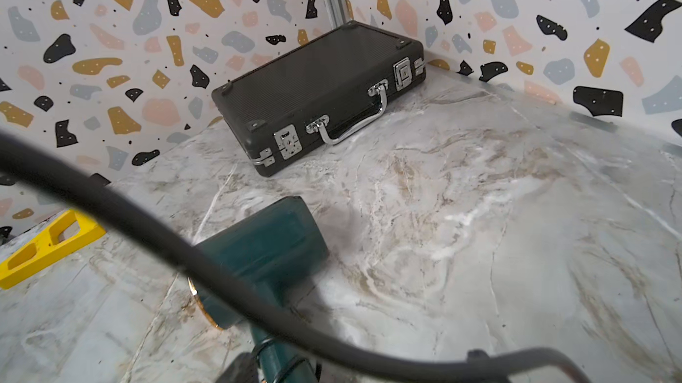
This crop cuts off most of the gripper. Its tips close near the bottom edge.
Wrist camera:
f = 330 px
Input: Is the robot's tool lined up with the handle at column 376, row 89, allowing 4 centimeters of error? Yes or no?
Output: yes
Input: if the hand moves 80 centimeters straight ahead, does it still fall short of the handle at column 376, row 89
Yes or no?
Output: no
